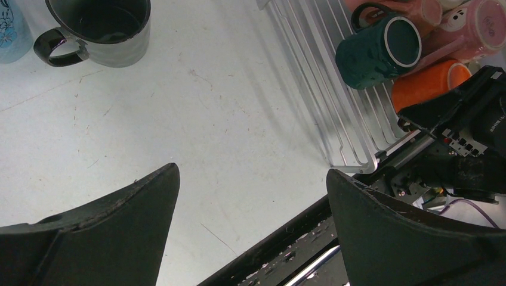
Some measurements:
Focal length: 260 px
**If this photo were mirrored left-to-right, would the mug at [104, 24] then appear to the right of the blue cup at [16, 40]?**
no

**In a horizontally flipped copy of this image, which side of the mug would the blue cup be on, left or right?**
right

